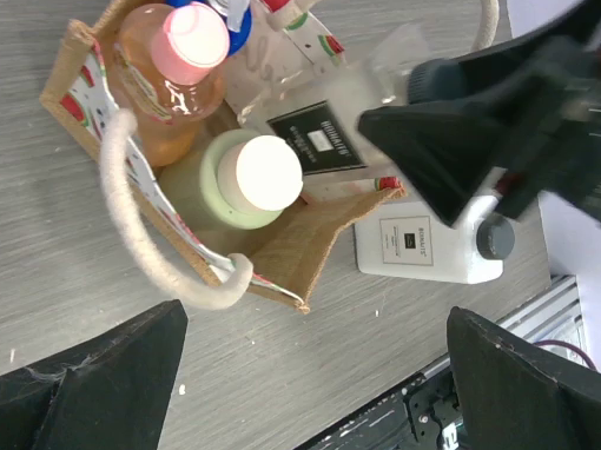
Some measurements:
distance from fingertips to the white bottle at <404, 240>? (Unit: cm) Round it.
31 centimetres
How far ahead of your fingertips is the pink bottle at <171, 48>, counting only the way the gripper faces? (Unit: cm) Round it.
13 centimetres
Is the black cap at <495, 237> rightward of where the gripper currently is? Write 1 for yes and 0 for no.
1
